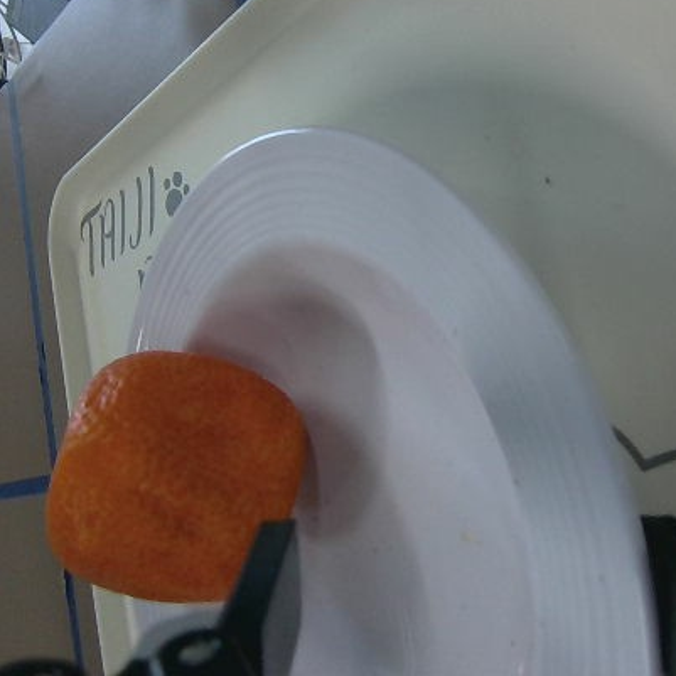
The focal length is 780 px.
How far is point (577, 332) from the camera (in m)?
0.190
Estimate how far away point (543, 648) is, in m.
0.132
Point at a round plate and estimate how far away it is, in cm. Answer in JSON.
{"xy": [472, 540], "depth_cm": 19.8}
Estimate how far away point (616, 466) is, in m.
0.130
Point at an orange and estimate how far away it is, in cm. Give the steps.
Position in the image: (184, 449)
Edge pixels: (137, 596), (216, 359)
Size in pixels = √((216 − 137)² + (596 − 359)²) = 250 px
True size ≈ 6.3 cm
Depth = focal length × true size / size in pixels = 780 × 6.3 / 250 = 19.7 cm
